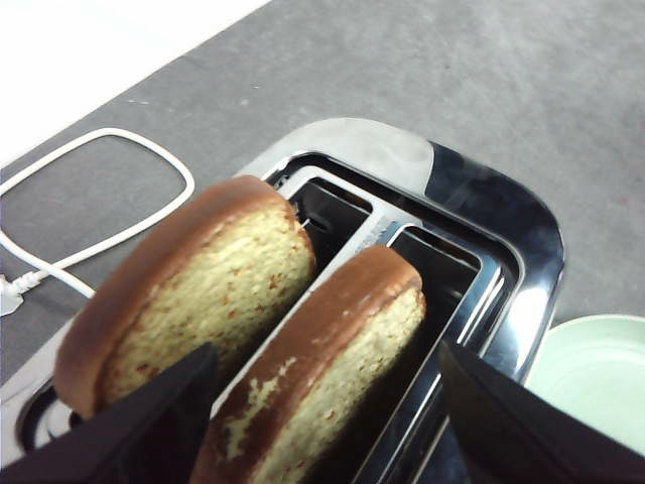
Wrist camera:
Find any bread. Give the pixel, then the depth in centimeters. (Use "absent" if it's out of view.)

(323,388), 12.6cm

